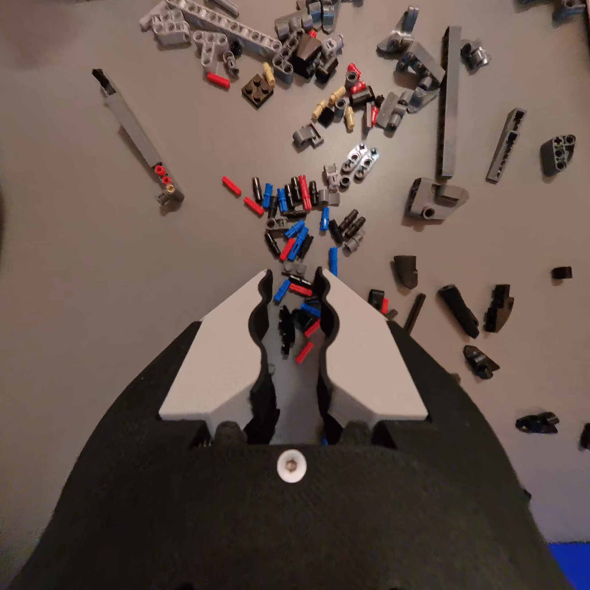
Input: Depth reading at the spot at (422,1)? Answer in a sentence.
Output: It's about 17.2 cm away.
Input: For this image, determine the depth of the spot at (178,87). Tell me briefly.
Output: 17.4 cm, roughly.
Input: Which of these two is further from the camera: the spot at (326,96), the spot at (154,403)? Answer in a sentence.
Output: The spot at (326,96) is the more distant one.
Input: Camera-to-spot at (286,327) range? Tell me briefly.
Output: Somewhere near 16.2 cm.
Input: What distance separates the spot at (178,87) from the spot at (154,403)? Tell me briefly.
Output: roughly 21.1 cm
Input: What is the distance between the camera and the spot at (314,85)? Answer in a sentence.
Output: The depth is 17.3 cm.
Input: I want to know how far the spot at (25,235) is from the camera. Answer in a sentence.
Output: It's roughly 17.2 cm from the lens.
